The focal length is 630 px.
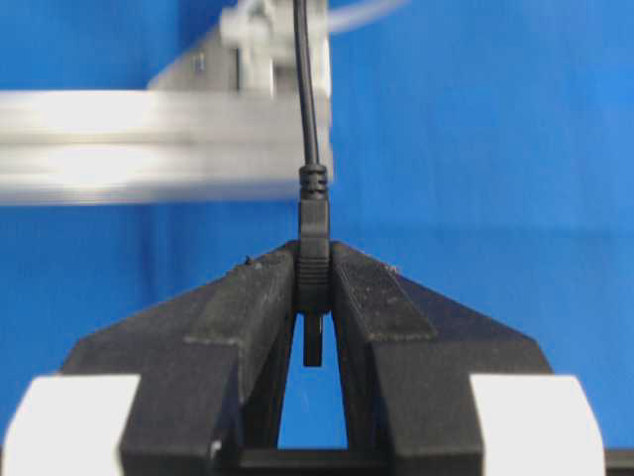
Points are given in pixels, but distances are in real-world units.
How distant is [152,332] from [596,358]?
182 mm

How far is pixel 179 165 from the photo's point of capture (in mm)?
190

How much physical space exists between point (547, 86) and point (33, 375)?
204 mm

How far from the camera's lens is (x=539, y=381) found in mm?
69

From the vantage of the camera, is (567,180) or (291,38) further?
(567,180)

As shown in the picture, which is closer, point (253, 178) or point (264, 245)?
point (253, 178)

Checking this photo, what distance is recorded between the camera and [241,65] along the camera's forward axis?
0.637ft

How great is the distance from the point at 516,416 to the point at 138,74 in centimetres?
18.9

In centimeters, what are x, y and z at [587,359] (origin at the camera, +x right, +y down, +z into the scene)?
(9.6, 4.3, 21.5)

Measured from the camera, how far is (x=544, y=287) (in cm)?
21.8

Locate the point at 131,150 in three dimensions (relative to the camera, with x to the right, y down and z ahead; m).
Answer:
(-0.053, -0.025, 0.189)

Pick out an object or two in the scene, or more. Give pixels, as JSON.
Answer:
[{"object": "wire", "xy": [313, 253]}]

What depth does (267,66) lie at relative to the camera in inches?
7.66

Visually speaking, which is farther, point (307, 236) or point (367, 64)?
point (367, 64)

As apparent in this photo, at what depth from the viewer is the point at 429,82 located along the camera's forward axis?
0.228 metres

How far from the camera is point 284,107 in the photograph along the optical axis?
194 millimetres

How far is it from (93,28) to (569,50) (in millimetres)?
173

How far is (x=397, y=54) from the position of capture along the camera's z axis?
228mm
